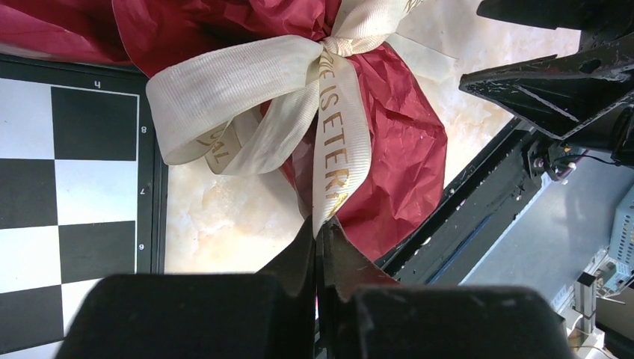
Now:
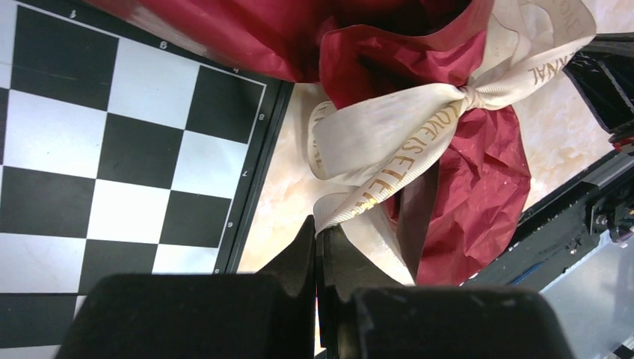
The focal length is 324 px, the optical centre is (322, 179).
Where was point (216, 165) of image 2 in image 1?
[106, 189]
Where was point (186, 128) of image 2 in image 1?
[56, 157]
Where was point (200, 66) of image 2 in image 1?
[52, 87]
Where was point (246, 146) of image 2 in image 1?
[135, 163]
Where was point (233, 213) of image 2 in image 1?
[141, 234]
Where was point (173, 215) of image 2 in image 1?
[69, 250]
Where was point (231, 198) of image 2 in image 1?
[134, 220]
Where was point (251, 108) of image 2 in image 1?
[128, 123]
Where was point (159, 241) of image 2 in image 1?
[62, 282]
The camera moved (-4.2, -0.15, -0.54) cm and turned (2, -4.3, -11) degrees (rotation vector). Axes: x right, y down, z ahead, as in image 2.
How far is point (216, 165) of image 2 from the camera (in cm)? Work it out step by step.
Match in image 1: (106, 189)
Lens distortion: small
Corrected for the turn = (106, 189) rotated by (-2, 4.3, 11) degrees = (140, 162)
Parallax in x = 140 - 216 = -76 px
Pixels from centre = 140 - 322 = -182 px
Depth = (focal length * move right - pixels from centre * move ahead) / parallax = (324 * (-4.2) - (-182) * (-0.54)) / (-76) = (-1360.8 - 98.28) / (-76) = -1459.08 / (-76) = 19.2 cm
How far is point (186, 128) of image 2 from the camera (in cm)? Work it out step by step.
Match in image 1: (56, 157)
Lens distortion: small
Corrected for the turn = (56, 157) rotated by (-2, 4.3, 11) degrees = (103, 124)
Parallax in x = 103 - 186 = -83 px
Pixels from centre = 103 - 322 = -219 px
Depth = (focal length * move right - pixels from centre * move ahead) / parallax = (324 * (-4.2) - (-219) * (-0.54)) / (-83) = (-1360.8 - 118.26) / (-83) = -1479.06 / (-83) = 17.8 cm
